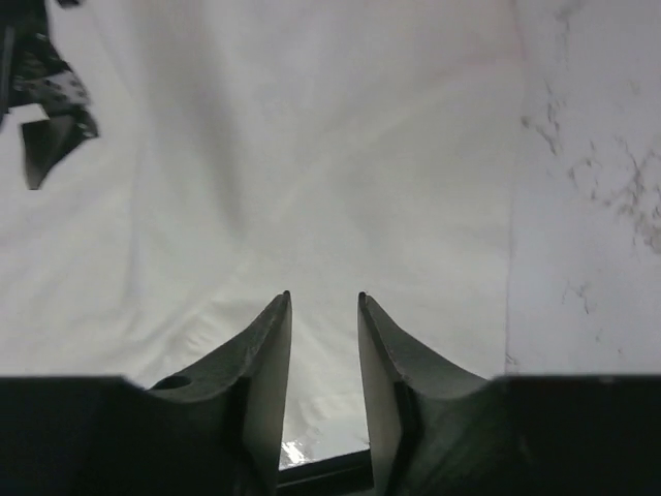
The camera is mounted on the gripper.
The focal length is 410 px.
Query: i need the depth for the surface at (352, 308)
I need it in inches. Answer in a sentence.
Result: Measured from the camera, the surface at (352, 308) is 9.0 inches away.
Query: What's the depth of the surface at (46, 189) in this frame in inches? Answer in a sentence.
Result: Relative to the camera, the surface at (46, 189) sits at a depth of 8.5 inches.
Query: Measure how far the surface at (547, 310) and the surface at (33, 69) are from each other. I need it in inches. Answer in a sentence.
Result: Between the surface at (547, 310) and the surface at (33, 69), the distance is 11.2 inches.
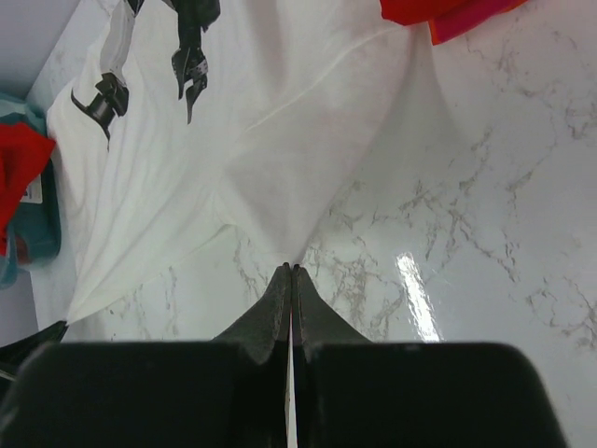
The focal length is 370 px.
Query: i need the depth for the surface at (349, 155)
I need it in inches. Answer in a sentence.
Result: Measured from the camera, the surface at (349, 155) is 10.7 inches away.
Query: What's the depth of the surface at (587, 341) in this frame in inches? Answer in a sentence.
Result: Relative to the camera, the surface at (587, 341) sits at a depth of 7.7 inches.
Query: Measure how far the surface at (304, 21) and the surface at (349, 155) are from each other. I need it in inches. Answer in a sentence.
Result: Between the surface at (304, 21) and the surface at (349, 155), the distance is 4.7 inches.
